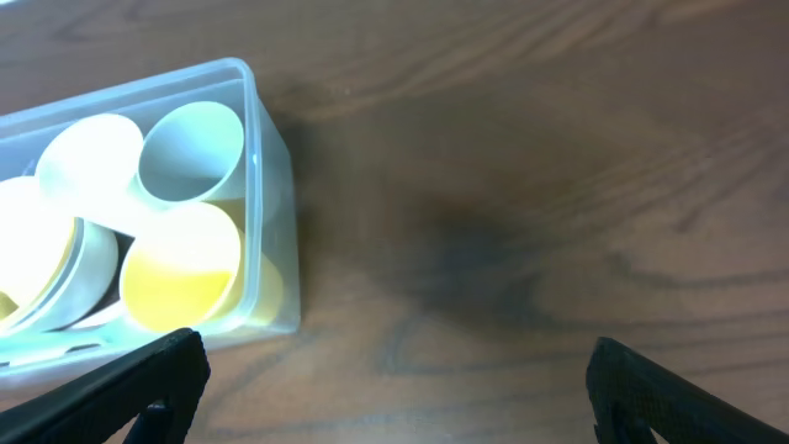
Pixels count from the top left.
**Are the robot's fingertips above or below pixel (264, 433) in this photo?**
above

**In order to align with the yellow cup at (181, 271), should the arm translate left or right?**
left

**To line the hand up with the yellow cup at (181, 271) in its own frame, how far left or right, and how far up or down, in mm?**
left by 138; down by 68

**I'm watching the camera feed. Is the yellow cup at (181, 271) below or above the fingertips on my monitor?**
above

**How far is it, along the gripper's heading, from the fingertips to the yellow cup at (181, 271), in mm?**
151

